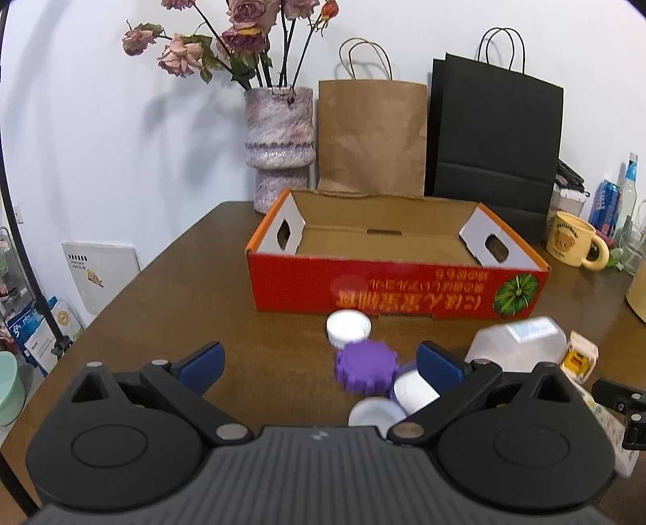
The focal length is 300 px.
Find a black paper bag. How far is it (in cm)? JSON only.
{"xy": [494, 121], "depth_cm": 41.8}
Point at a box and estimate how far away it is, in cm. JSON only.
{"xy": [306, 245], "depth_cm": 45.1}
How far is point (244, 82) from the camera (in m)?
0.443
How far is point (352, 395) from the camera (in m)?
0.227
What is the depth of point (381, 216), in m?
0.490
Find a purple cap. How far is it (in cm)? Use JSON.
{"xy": [366, 367], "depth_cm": 23.2}
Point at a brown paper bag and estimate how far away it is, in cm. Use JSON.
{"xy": [371, 122], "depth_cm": 50.1}
